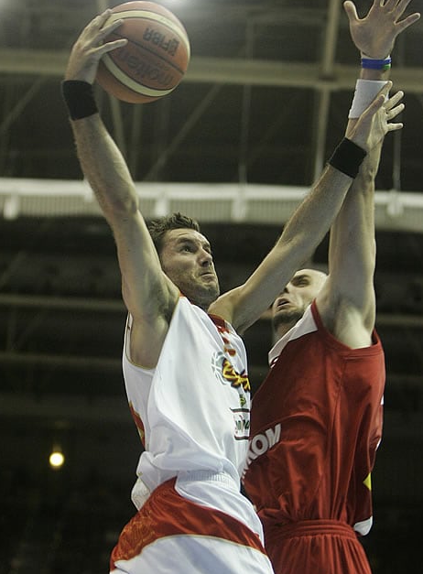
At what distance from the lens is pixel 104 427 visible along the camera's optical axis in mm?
22825

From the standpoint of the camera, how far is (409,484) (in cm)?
2228

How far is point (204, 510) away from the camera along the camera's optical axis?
3.20m

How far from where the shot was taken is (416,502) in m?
21.9

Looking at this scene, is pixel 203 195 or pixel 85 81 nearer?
pixel 85 81

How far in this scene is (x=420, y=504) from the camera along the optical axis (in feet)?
71.8

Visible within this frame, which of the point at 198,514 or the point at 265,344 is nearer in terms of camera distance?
the point at 198,514

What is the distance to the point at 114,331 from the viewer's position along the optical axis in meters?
20.6

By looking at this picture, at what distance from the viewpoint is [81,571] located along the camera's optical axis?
18743 mm

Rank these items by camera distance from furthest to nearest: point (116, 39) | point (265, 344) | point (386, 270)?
point (265, 344), point (386, 270), point (116, 39)

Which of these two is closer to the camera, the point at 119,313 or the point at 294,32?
the point at 294,32

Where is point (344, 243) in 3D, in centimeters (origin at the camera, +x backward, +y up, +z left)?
(-414, 20, -61)

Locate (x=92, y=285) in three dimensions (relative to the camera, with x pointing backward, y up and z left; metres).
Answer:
(-18.41, 0.04, 2.43)

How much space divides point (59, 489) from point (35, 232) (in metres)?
8.30

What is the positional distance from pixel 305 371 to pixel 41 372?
19.0 metres

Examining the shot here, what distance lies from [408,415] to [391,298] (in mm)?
4404

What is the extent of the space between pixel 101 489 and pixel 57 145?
30.6 feet

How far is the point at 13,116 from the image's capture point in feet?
44.6

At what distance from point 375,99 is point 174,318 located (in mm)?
1520

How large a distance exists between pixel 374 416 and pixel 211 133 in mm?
12548

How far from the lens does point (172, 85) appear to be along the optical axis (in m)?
4.12

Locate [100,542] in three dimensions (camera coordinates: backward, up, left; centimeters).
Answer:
(-2015, -574, 250)

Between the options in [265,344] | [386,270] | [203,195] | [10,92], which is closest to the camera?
[203,195]
